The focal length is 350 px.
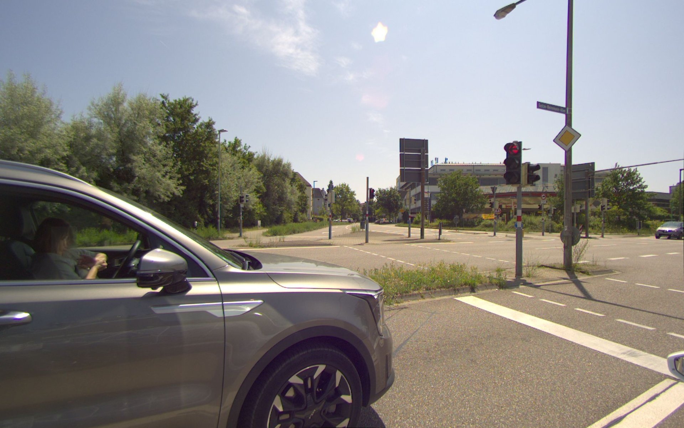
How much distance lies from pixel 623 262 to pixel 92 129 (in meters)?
28.4

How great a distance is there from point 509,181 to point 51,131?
21371 mm

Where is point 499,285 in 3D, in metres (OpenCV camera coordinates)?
(3.40, 1.45, 7.69)

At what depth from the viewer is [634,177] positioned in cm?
5141

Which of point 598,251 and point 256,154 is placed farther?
point 256,154

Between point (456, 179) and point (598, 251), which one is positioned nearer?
point (598, 251)

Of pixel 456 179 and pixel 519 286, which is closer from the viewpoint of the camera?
pixel 519 286

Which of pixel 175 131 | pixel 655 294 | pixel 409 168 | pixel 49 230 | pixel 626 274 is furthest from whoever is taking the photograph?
pixel 175 131

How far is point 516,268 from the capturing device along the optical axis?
9583mm

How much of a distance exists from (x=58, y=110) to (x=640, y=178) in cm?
6558

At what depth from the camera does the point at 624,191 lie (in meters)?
55.6

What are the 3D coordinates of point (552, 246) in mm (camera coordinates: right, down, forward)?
(10709, 1474, 18123)

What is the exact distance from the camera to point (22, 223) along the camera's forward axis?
2470 millimetres

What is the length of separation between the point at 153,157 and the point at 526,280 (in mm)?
22543

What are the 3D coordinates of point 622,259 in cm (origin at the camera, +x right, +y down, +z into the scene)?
(1026, 151, 1294)

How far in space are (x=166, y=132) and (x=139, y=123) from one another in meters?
4.84

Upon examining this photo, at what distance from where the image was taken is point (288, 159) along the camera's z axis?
147 feet

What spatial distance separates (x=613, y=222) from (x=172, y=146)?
55.1 m

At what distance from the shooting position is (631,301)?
21.2 feet

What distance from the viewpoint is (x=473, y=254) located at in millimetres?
13495

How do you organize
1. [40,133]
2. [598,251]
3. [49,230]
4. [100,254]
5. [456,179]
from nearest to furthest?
[49,230]
[100,254]
[598,251]
[40,133]
[456,179]

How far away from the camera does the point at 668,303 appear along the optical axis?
627 cm

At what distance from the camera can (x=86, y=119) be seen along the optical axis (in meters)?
20.6
